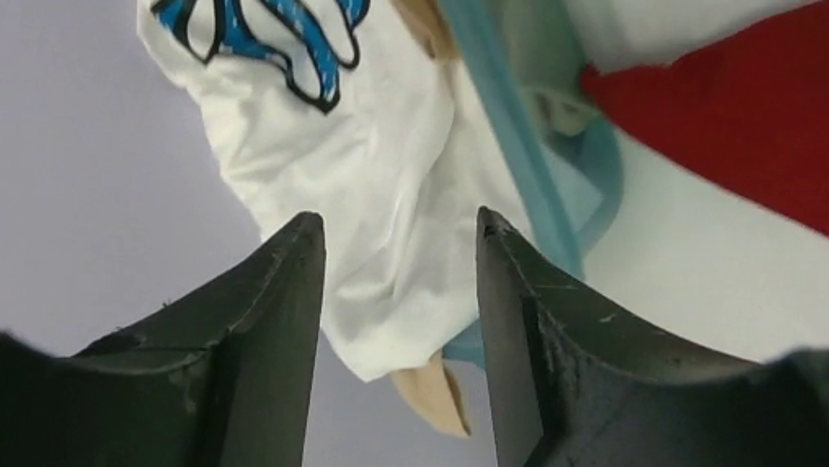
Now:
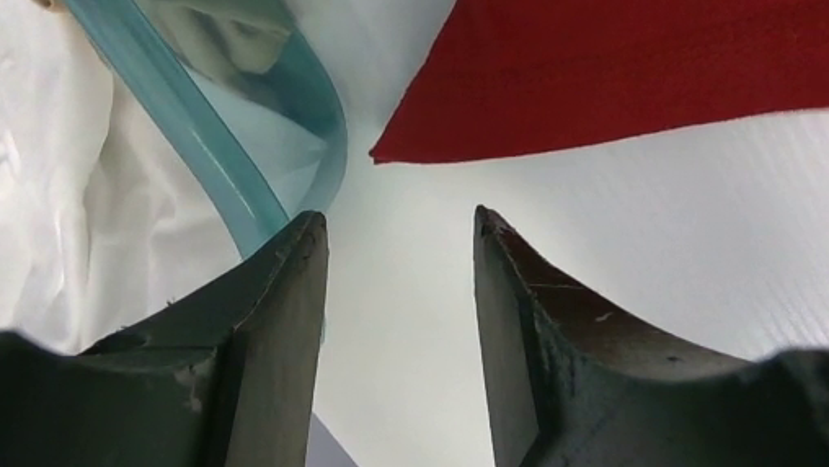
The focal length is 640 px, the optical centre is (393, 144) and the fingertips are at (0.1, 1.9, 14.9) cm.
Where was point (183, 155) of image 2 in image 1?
[517, 183]
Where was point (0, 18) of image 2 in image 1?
[387, 50]
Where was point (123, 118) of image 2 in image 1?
[455, 139]
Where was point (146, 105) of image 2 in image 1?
[501, 146]
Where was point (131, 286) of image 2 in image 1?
[435, 259]
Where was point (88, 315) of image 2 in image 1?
[403, 270]
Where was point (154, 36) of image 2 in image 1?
[520, 107]
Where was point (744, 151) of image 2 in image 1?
out of view
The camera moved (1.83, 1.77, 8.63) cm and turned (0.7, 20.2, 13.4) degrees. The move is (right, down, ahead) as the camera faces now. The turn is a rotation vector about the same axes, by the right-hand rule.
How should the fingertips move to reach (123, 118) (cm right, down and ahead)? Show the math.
Match in image 1: (455, 139)
Lens distortion: small
Without the rotation = (455, 139) rotated by (-0.7, -20.2, -13.4) degrees = (226, 159)
Parallax in x = 226 - 123 = 103 px
Pixels from centre = 226 - 393 = -167 px
Depth = (focal length × move right - pixels from centre × move ahead) / parallax = (640 × 1.83 - (-167) × 8.63) / 103 = (1171.2 - (-1441.21)) / 103 = 2612.41 / 103 = 25.4 cm
Right of the camera = (x - centre x) × depth / focal length = (123 - 393) × 25.4 / 640 = -10.7 cm
Down from the camera = (y - centre y) × depth / focal length = (118 - 144) × 25.4 / 640 = -1.0 cm
From the fingertips = (right, down, depth) - fingertips = (-10.7, -1.0, 25.4) - (0.1, 1.9, 14.9) = (-10.8, -2.9, 10.5) cm
Would closing now pinch that exact spot? no
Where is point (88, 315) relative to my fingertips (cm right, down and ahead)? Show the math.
Match in image 1: (403, 270)
Lens distortion: small
Without the rotation = (403, 270) rotated by (-0.7, -20.2, -13.4) degrees = (203, 306)
Parallax in x = 203 - 88 = 115 px
Pixels from centre = 203 - 393 = -190 px
Depth = (focal length × move right - pixels from centre × move ahead) / parallax = (640 × 1.83 - (-190) × 8.63) / 115 = (1171.2 - (-1639.7)) / 115 = 2810.9 / 115 = 24.4 cm
Right of the camera = (x - centre x) × depth / focal length = (88 - 393) × 24.4 / 640 = -11.6 cm
Down from the camera = (y - centre y) × depth / focal length = (315 - 144) × 24.4 / 640 = 6.5 cm
From the fingertips = (right, down, depth) - fingertips = (-11.6, 6.5, 24.4) - (0.1, 1.9, 14.9) = (-11.7, 4.6, 9.5) cm
Would closing now pinch that exact spot? no
